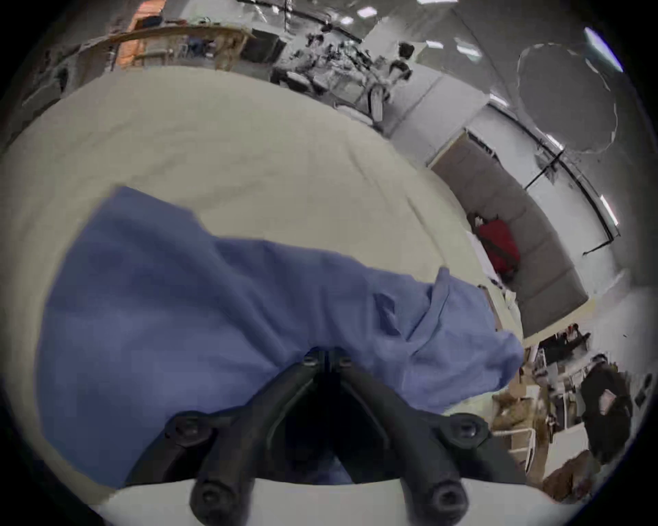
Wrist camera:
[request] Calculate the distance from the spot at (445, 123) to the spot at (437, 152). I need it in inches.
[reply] 19.3 in
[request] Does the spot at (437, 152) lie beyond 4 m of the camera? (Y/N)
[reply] N
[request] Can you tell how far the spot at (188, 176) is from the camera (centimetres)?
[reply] 14.3 cm
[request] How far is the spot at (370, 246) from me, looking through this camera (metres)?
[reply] 0.224 m
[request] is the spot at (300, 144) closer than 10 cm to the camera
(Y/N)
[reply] N
